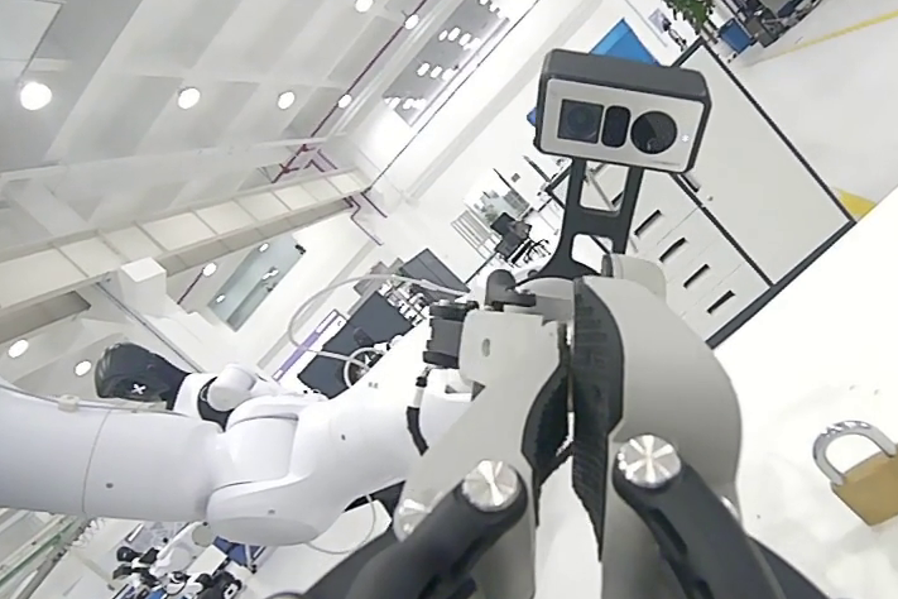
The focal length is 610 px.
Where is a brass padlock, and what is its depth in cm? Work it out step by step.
Position in the image: (892, 482)
Edges: (842, 500), (897, 445)
Size in pixels = sqrt((897 - 842)^2 + (500 - 445)^2) = 78 px
Physical size ≈ 4.1 cm
Depth = focal length * physical size / size in pixels = 610 * 4.1 / 78 = 32.1 cm
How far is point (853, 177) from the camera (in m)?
2.755
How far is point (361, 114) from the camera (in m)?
6.214
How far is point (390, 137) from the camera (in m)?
6.186
